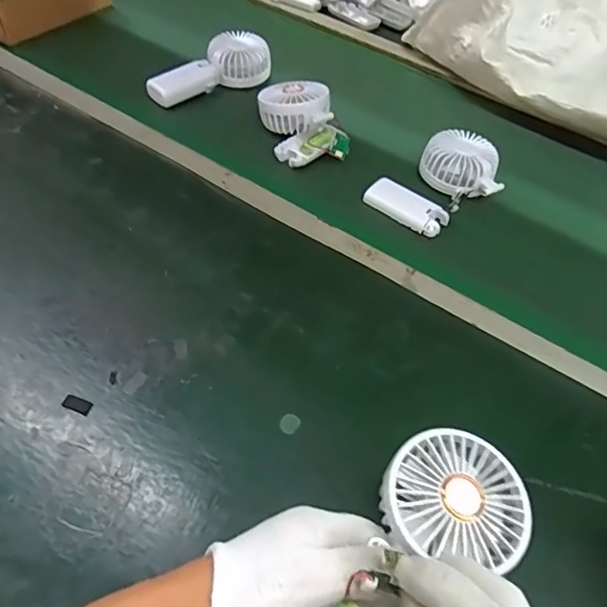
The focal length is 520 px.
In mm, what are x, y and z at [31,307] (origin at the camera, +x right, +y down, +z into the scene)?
(-242, 4, 465)

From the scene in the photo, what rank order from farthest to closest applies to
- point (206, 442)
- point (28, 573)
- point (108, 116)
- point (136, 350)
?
point (108, 116) > point (136, 350) > point (206, 442) > point (28, 573)

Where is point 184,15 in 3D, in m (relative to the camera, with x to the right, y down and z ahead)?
(-0.245, -0.593, 1.074)

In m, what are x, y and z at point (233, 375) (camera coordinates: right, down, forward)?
(-0.059, 0.061, 0.438)

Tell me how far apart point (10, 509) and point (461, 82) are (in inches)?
30.82

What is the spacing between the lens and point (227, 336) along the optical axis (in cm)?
46.2

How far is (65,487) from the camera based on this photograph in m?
0.37

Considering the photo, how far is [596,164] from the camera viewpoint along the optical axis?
2.516 feet

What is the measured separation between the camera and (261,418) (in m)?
0.41

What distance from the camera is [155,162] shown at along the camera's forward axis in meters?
0.57

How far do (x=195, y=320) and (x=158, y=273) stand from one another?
0.221 ft

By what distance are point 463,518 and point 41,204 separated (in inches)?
19.13

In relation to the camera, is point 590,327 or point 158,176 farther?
point 590,327

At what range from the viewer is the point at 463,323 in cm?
48.1

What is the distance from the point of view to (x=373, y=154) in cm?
63.7

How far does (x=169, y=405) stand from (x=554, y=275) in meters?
0.48

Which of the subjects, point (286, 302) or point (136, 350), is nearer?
point (136, 350)

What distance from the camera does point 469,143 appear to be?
0.61 meters

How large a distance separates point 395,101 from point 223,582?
770 mm

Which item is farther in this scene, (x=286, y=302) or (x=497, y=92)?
(x=497, y=92)

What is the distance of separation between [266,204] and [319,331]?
0.577 ft

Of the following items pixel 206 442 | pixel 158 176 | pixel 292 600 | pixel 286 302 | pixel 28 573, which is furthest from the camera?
pixel 158 176

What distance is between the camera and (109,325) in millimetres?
459
